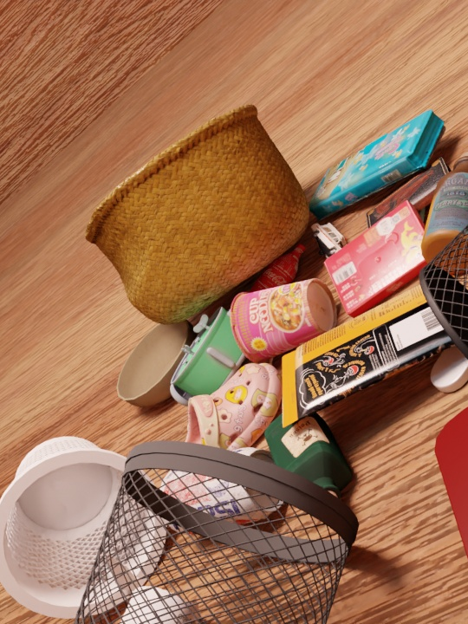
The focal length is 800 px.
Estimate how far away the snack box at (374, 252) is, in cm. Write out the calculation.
Edges: (335, 291), (423, 226)
Physical size: about 13.2 cm
Size in pixels = sqrt((423 - 335)^2 + (291 - 226)^2) = 109 px
Distance from the camera = focal length * physical size / size in pixels = 800 * 13.2 / 109 = 96.9 cm
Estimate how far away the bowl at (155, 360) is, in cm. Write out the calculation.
Edges: (168, 324), (137, 406)
Physical size: about 13.3 cm
Size in pixels = sqrt((168 - 137)^2 + (406 - 324)^2) = 88 px
Distance from the camera = focal length * physical size / size in pixels = 800 * 13.3 / 88 = 120.9 cm
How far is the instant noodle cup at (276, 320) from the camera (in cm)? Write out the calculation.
Edges: (232, 331), (336, 310)
Physical size: about 13.4 cm
Size in pixels = sqrt((336 - 232)^2 + (331 - 310)^2) = 106 px
Distance from the camera = focal length * physical size / size in pixels = 800 * 13.4 / 106 = 101.1 cm
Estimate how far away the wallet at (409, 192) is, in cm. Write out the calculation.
Edges: (369, 225), (448, 167)
Physical size: about 12.6 cm
Size in pixels = sqrt((448 - 369)^2 + (225 - 167)^2) = 98 px
Distance from the camera = focal length * physical size / size in pixels = 800 * 12.6 / 98 = 102.9 cm
